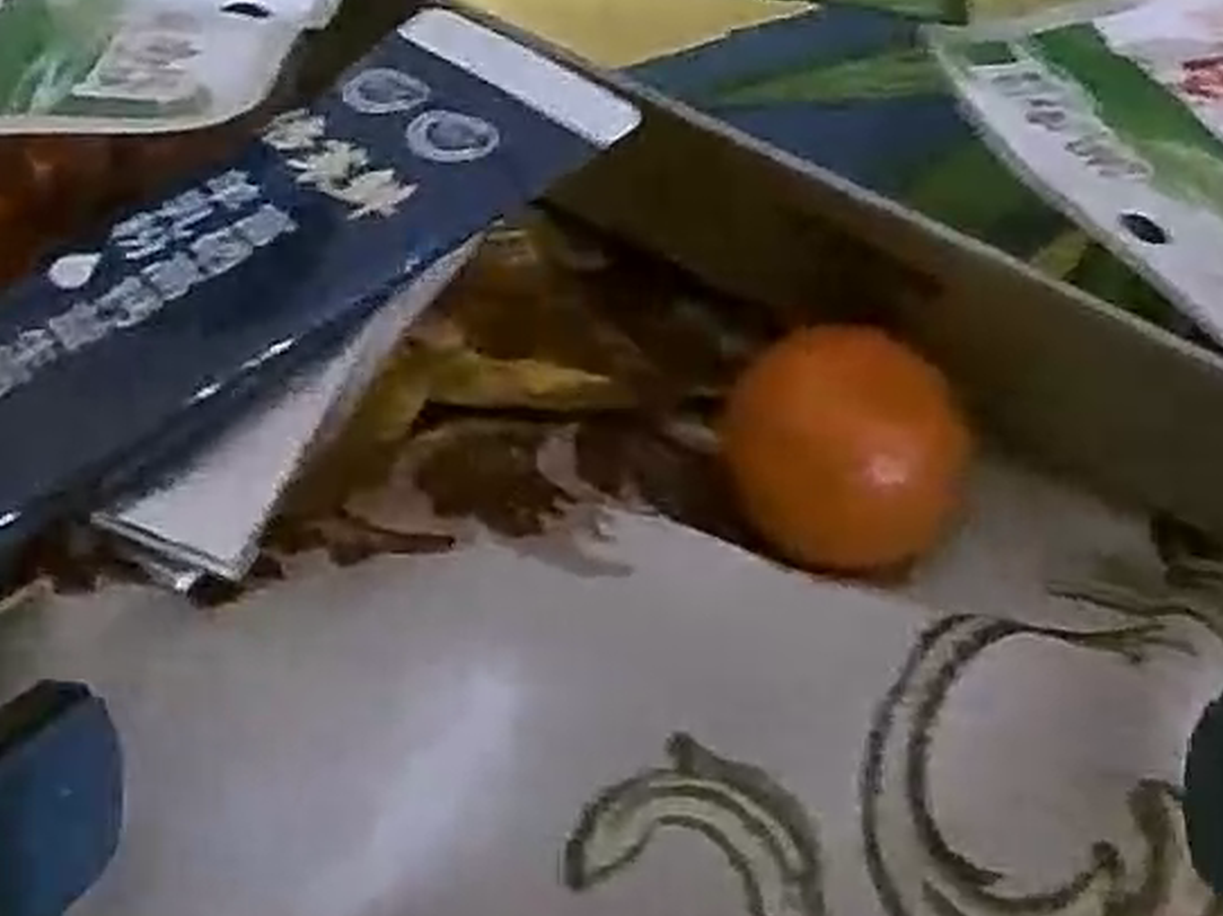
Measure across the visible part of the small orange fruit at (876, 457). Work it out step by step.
True span ≈ 3.6 cm
Edges: (716, 415), (966, 482)
Span in the image = √((966 - 716)² + (482 - 415)²) = 259 px
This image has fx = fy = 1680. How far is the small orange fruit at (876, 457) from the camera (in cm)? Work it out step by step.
Depth = focal length · true span / span in the image = 1680 · 3.6 / 259 = 23.4 cm
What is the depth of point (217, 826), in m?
0.170
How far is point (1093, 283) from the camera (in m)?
0.241
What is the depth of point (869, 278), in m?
0.239
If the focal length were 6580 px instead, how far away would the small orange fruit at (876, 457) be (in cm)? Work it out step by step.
Depth = focal length · true span / span in the image = 6580 · 3.6 / 259 = 91.5 cm
